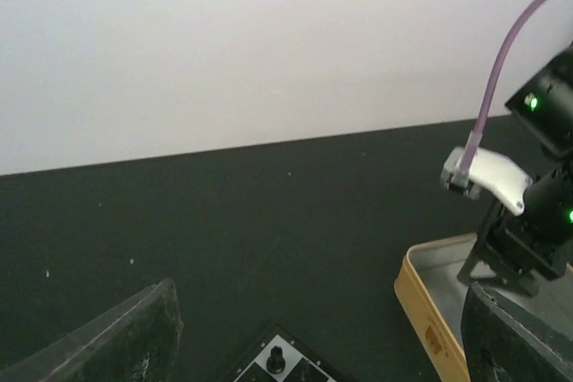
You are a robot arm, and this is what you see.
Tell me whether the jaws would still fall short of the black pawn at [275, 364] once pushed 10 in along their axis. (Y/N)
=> N
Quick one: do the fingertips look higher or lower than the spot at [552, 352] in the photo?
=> higher
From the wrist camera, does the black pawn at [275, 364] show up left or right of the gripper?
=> left
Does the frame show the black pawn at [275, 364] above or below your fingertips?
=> below
